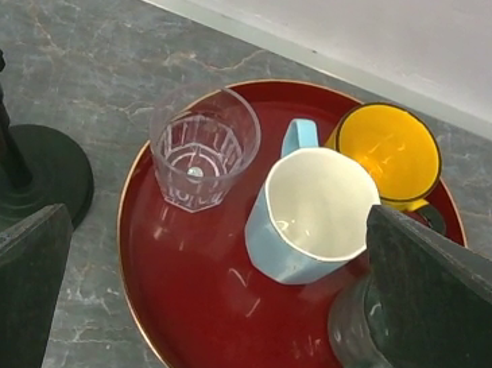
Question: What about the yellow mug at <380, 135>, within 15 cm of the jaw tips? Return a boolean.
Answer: False

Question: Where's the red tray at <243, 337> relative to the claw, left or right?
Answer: right

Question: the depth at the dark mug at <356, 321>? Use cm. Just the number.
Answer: 36.6

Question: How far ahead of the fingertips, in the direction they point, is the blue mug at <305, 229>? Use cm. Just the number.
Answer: 15.0

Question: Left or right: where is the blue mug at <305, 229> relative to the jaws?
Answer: right

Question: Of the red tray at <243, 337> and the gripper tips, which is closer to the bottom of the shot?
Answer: The red tray at <243, 337>

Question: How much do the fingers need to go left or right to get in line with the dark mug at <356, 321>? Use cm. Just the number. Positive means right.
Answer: +9.5

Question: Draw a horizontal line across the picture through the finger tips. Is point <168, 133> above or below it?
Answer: Above

